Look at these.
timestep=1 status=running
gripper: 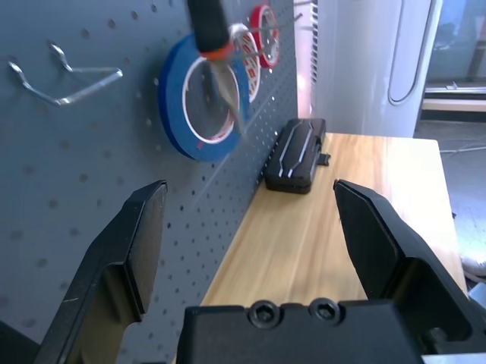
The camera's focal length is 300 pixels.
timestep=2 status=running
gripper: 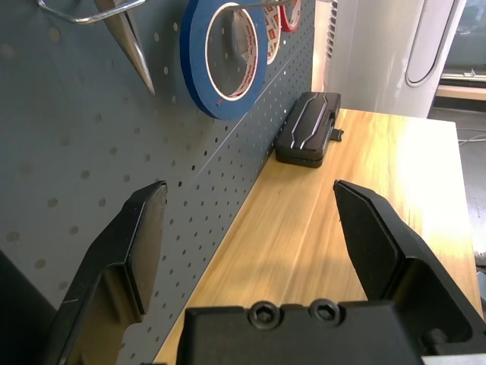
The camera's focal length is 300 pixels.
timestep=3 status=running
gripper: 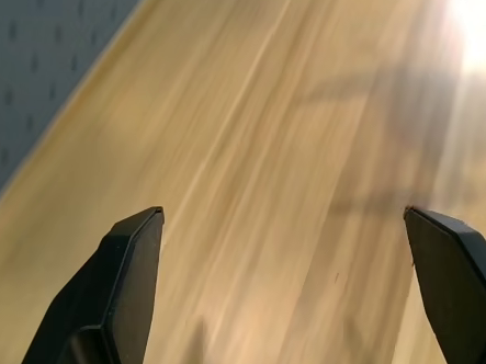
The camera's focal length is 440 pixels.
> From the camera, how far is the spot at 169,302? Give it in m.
0.249 m
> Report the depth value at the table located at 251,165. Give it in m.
0.288 m
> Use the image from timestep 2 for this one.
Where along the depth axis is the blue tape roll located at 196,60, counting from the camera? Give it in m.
0.232 m
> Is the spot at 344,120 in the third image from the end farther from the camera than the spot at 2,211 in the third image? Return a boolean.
true
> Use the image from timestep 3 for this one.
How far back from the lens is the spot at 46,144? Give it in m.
0.275 m
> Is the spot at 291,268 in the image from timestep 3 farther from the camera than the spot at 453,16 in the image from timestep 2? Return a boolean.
false
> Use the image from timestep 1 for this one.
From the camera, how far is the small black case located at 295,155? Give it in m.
0.592 m
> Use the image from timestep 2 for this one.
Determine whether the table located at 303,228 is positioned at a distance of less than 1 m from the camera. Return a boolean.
true
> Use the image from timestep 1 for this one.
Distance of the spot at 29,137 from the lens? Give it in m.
0.163 m
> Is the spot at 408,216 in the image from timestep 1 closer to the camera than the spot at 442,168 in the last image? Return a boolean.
false
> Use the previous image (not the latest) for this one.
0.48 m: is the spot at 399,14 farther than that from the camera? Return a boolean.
true
